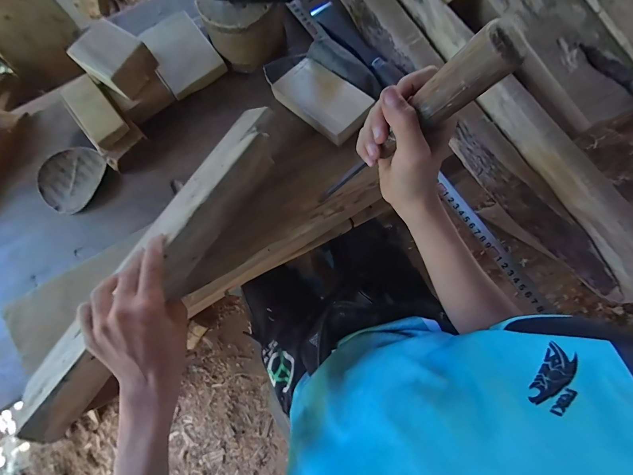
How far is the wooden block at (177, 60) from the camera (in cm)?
43.2
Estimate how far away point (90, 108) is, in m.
0.38
